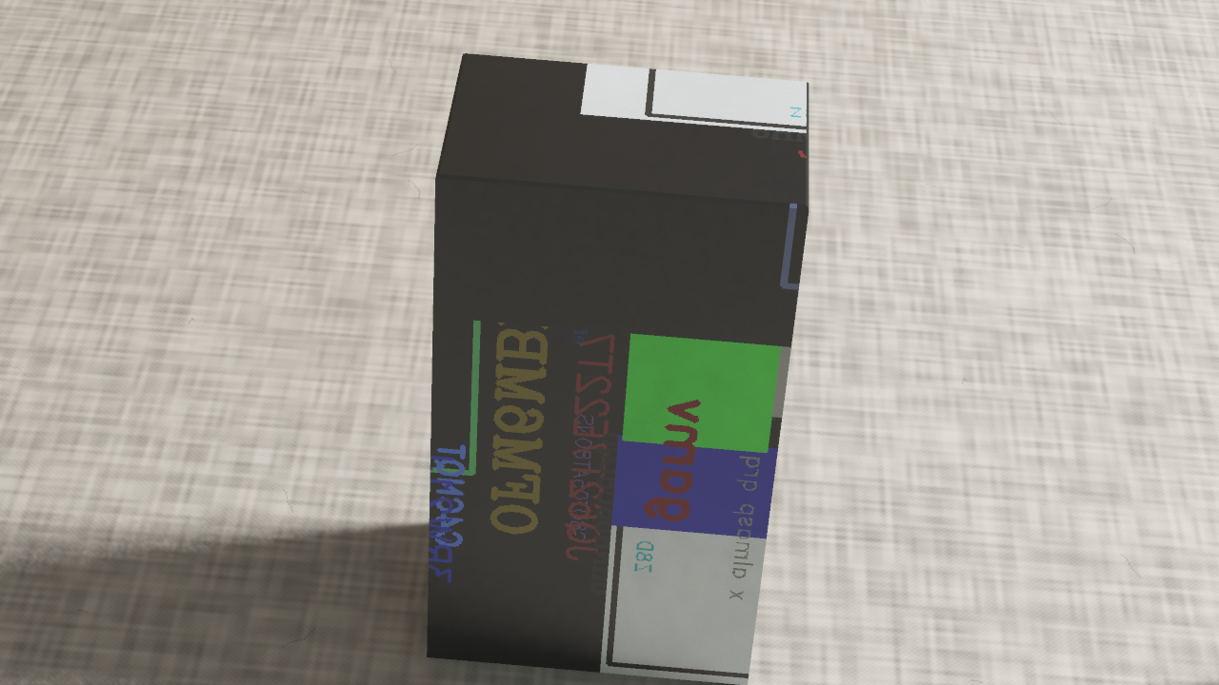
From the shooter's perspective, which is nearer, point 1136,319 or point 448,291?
point 448,291

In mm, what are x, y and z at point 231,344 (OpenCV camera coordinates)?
(-123, 1, 806)

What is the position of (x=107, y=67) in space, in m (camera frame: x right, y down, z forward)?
(-0.191, -0.105, 0.937)

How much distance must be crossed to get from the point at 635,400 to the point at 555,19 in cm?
38.0

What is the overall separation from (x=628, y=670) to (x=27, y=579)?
176 mm

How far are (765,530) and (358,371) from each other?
0.190 m

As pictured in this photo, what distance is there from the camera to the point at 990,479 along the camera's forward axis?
774 millimetres

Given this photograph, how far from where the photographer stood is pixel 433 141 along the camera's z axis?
90.9 centimetres

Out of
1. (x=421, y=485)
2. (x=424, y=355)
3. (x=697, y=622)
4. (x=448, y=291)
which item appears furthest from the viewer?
(x=424, y=355)

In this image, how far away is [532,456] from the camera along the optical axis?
2.127 feet

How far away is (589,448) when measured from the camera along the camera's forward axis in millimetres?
646

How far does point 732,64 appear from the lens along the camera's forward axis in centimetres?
96.6

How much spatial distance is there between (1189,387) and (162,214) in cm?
35.7

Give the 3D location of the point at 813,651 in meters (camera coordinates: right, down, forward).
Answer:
(0.059, 0.089, 0.708)

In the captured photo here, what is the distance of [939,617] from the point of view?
0.722m

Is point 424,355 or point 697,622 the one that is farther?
point 424,355

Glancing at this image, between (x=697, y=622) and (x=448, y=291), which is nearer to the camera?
(x=448, y=291)

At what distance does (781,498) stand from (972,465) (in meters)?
0.065

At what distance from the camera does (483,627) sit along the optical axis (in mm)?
687

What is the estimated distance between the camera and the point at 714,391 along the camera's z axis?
0.631 metres

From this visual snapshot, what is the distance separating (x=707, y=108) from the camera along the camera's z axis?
628 millimetres

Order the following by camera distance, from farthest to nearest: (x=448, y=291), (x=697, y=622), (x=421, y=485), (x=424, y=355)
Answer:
1. (x=424, y=355)
2. (x=421, y=485)
3. (x=697, y=622)
4. (x=448, y=291)

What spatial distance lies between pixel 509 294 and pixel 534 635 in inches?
4.63
